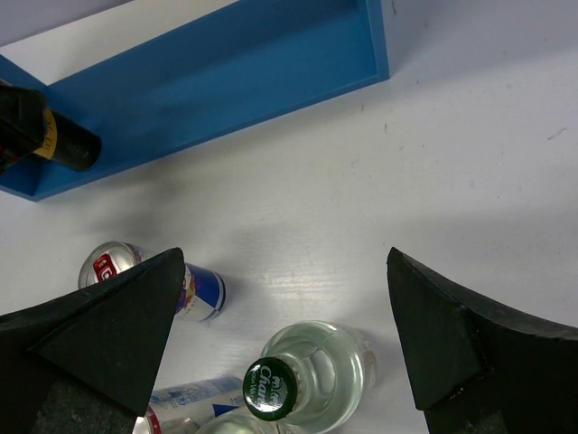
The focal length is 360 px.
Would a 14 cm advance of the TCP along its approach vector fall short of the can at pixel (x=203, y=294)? No
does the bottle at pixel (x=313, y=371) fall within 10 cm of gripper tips Yes
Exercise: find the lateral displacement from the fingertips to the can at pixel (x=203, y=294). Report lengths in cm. Left by 8.0 cm
